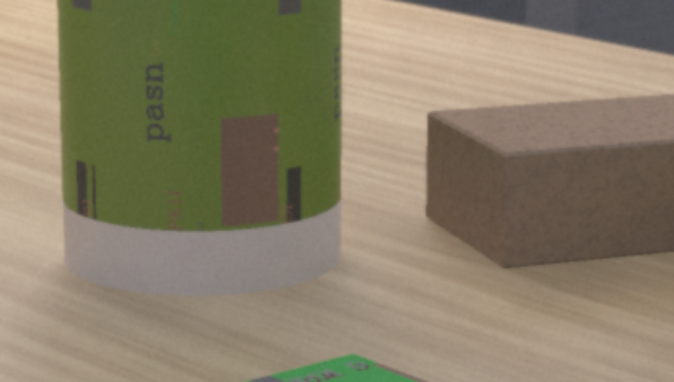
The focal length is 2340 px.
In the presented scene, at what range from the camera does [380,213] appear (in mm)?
602

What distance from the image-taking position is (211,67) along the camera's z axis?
1.699 feet

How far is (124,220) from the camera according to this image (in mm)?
531

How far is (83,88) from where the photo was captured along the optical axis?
531 mm
